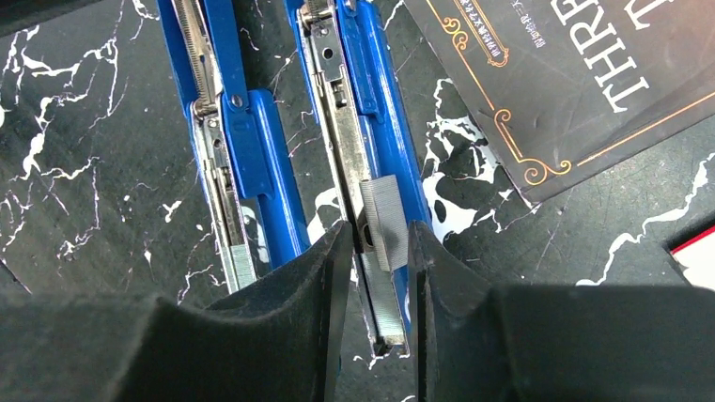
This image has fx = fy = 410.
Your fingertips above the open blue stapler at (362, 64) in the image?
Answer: No
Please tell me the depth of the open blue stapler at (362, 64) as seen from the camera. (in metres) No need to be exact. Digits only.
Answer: 0.15
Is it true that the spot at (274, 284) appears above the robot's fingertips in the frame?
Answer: No
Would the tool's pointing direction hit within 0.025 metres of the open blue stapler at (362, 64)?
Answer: No
